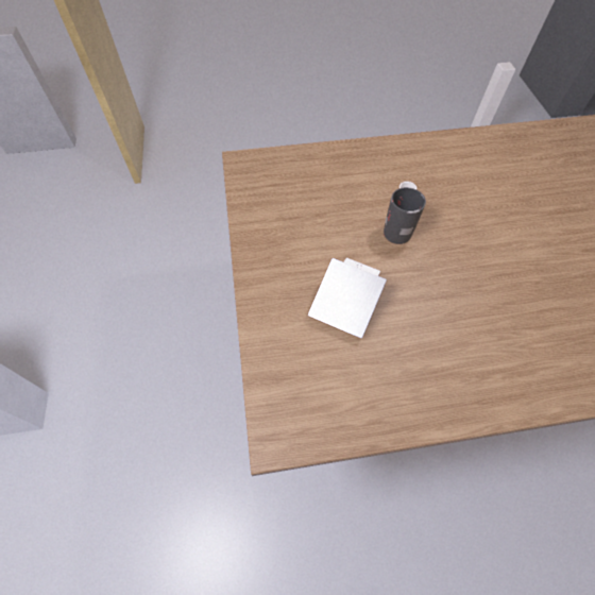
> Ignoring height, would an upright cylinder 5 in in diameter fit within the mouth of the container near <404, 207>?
no
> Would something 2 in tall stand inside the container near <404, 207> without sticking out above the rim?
yes
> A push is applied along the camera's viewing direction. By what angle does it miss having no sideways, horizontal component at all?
about 31 degrees
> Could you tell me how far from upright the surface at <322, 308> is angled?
about 63 degrees
